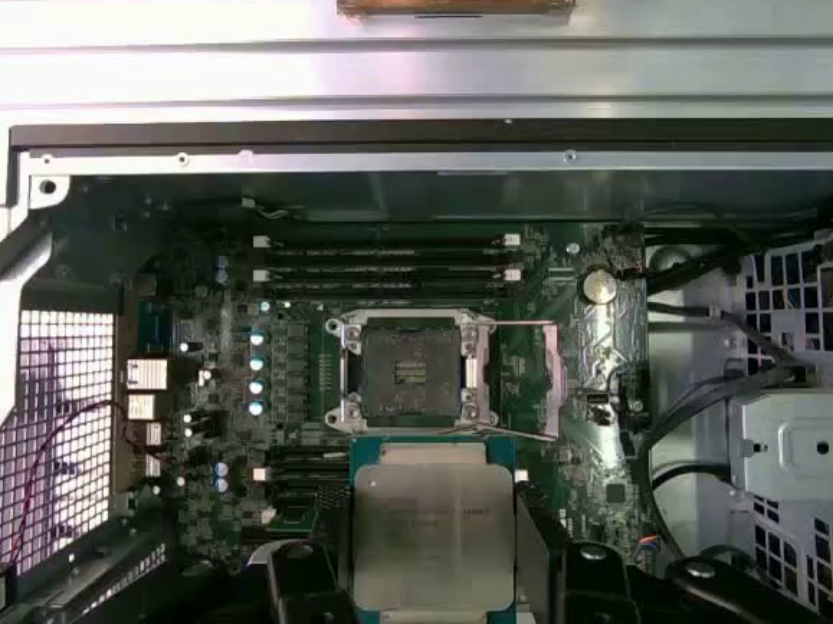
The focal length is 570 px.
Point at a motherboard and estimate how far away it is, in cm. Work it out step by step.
Pixel: (308, 337)
Edges: (163, 394), (645, 392)
Size in the image = sqrt((645 - 163)**2 + (394 - 392)**2) = 482 px
Actual size ~ 28.5 cm
Distance from the camera = focal length * actual size / size in the image = 570 * 28.5 / 482 = 33.7 cm
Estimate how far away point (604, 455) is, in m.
0.338
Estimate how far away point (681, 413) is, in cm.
29.3
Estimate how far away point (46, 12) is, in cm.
37.6
